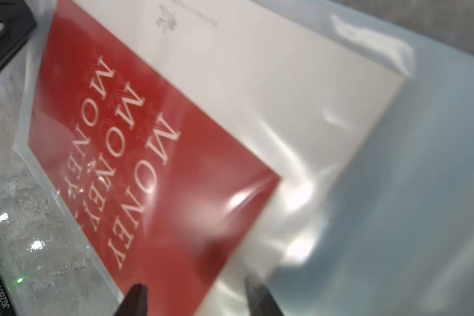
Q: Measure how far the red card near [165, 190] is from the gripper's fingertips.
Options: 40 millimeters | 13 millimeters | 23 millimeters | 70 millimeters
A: 40 millimeters
